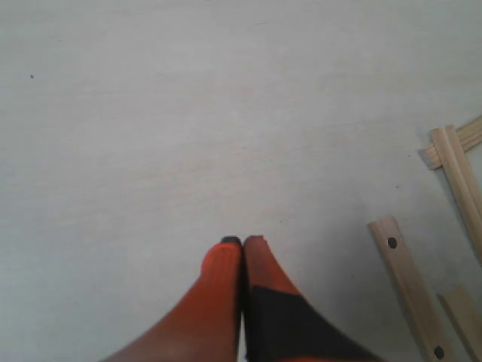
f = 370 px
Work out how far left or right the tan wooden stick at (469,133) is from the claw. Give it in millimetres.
191 mm to the right

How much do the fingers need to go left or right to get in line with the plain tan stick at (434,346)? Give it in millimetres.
129 mm to the right

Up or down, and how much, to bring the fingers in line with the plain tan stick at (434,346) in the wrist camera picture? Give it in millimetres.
131 mm down

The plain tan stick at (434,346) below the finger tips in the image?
yes

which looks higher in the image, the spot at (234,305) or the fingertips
the fingertips

